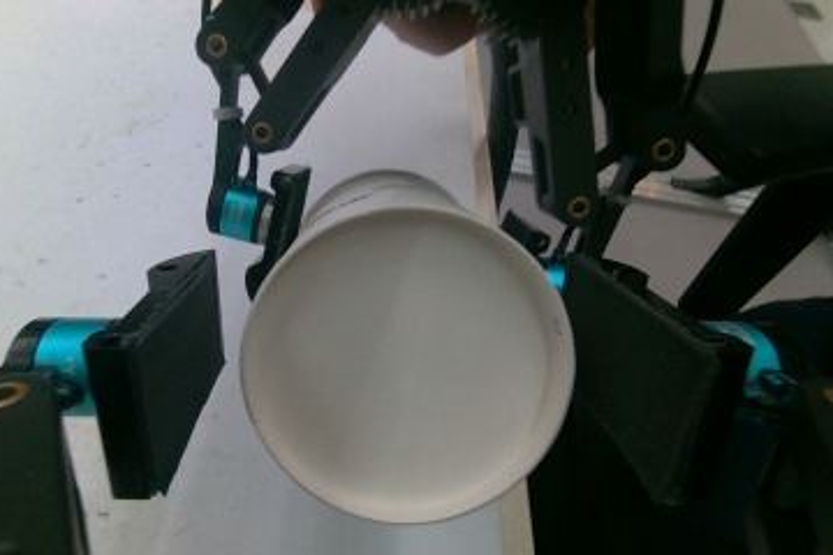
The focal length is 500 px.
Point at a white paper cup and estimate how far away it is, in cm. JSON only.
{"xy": [408, 341], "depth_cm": 8.0}
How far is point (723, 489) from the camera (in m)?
0.07
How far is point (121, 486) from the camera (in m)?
0.08
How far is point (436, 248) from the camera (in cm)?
7.8
